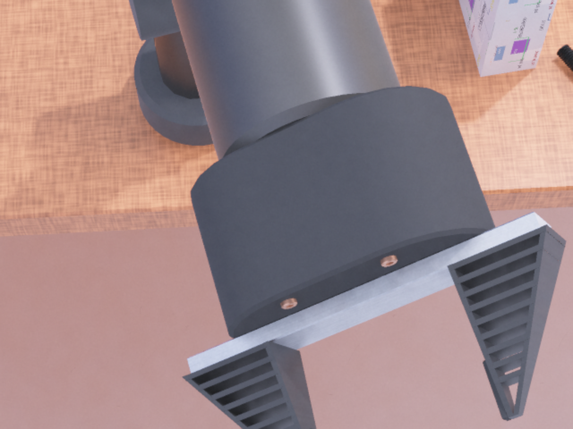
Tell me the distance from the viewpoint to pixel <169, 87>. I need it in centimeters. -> 83.6 cm.
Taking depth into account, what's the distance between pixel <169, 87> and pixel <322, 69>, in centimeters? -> 42.8 cm.
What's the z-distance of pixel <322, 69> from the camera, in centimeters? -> 41.7 cm.
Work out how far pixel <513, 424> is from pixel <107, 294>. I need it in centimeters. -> 45.3 cm.
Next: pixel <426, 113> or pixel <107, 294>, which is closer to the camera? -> Pixel <426, 113>.
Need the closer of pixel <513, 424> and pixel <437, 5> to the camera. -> Pixel <437, 5>.
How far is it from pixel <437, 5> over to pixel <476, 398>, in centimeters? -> 62.1 cm.
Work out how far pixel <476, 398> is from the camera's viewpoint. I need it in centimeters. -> 142.0 cm.
